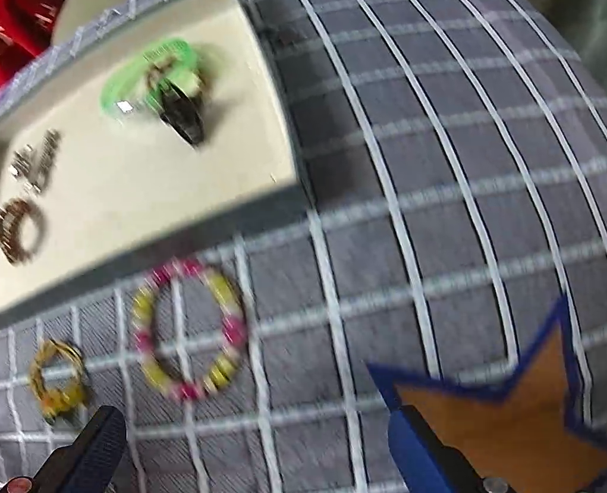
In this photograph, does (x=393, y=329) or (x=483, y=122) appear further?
(x=483, y=122)

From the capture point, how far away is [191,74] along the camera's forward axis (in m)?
0.21

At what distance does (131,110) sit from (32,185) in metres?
0.10

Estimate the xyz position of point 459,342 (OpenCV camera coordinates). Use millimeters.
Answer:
(70, 39, 148)

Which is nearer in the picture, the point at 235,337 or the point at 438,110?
the point at 235,337

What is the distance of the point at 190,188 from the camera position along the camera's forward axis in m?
0.20

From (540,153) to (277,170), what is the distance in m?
0.15

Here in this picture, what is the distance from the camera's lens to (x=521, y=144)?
0.17 meters

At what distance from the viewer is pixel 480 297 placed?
0.498 ft

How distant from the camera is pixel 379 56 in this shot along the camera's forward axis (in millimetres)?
206

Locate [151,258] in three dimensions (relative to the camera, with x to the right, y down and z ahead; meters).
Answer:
(-0.077, 0.004, 0.175)

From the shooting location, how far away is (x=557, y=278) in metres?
0.15

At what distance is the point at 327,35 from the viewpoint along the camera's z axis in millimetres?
220

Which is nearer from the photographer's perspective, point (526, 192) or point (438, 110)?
point (526, 192)

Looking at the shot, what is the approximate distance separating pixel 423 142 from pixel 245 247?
0.11 m

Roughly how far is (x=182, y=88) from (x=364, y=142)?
12.1 cm

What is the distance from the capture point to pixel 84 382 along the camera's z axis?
0.18m

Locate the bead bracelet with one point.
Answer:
(190, 347)
